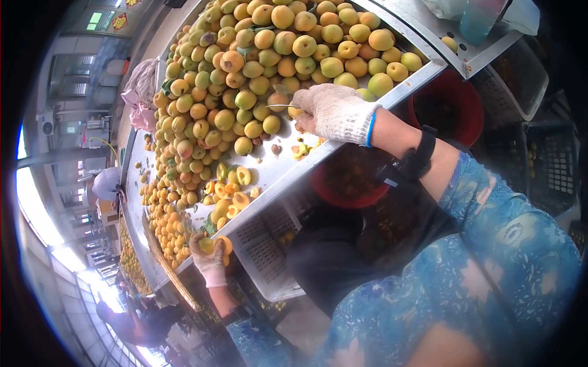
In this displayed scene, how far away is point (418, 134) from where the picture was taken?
7.98 inches

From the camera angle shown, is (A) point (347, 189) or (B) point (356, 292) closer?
(B) point (356, 292)

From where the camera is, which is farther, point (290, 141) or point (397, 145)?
point (290, 141)

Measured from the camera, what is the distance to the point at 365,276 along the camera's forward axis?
1.136 feet

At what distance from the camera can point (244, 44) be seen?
0.293m

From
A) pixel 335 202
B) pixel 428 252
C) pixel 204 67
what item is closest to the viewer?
pixel 428 252

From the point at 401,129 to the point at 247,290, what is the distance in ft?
2.846

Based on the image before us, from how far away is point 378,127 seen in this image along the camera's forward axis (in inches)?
8.30

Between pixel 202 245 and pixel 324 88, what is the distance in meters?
0.432

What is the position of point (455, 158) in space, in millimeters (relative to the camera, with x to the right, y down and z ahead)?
(190, -29, 186)

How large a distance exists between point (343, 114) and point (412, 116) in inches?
13.61

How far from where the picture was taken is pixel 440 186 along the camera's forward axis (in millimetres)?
203

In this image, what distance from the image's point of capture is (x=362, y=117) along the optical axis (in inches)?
8.45

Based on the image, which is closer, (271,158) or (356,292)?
(356,292)

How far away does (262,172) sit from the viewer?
45.6 cm

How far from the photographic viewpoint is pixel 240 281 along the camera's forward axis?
71.9 cm

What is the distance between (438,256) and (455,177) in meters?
0.110

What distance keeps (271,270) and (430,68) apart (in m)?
0.899

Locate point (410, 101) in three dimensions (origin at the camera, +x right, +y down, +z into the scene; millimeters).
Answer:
(287, -220, 437)

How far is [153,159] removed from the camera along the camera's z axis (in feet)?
2.522

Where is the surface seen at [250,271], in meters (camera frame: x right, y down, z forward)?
(-0.234, 0.375, 0.697)

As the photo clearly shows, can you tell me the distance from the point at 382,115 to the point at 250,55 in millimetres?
293

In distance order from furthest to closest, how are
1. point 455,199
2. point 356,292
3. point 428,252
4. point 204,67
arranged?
point 204,67, point 356,292, point 428,252, point 455,199
